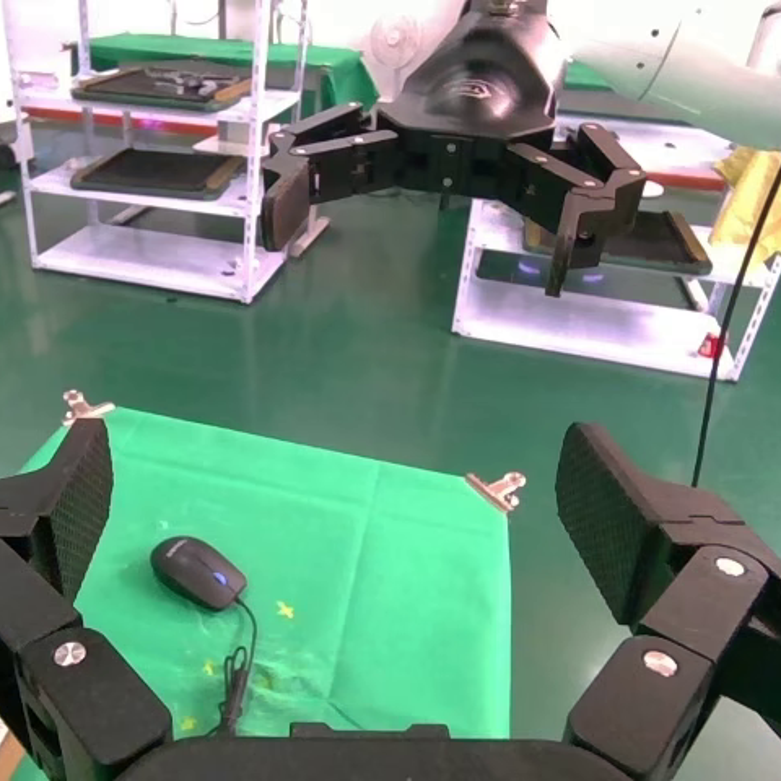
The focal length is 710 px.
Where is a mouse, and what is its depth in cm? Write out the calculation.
Position in the image: (196, 570)
Edges: (158, 546), (237, 598)
Apparent size = √((237 − 158)² + (598 − 546)²) = 95 px
Actual size ≈ 9.9 cm
Distance = focal length × actual size ÷ apparent size = 710 × 9.9 ÷ 95 = 74.0 cm
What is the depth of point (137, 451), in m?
0.92
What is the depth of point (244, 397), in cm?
234.7
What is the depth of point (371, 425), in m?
2.25
